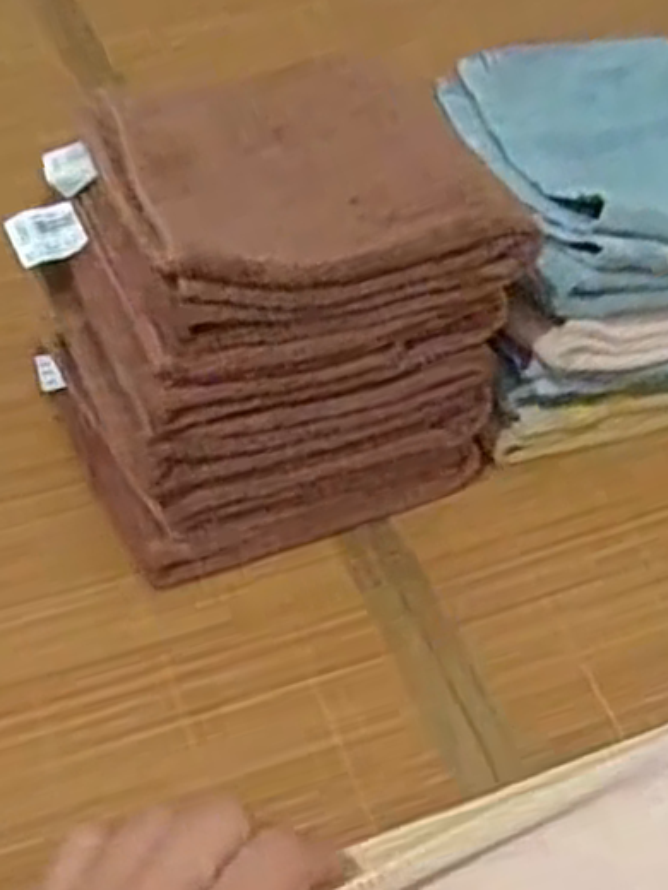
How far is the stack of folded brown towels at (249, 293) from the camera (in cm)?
50.4
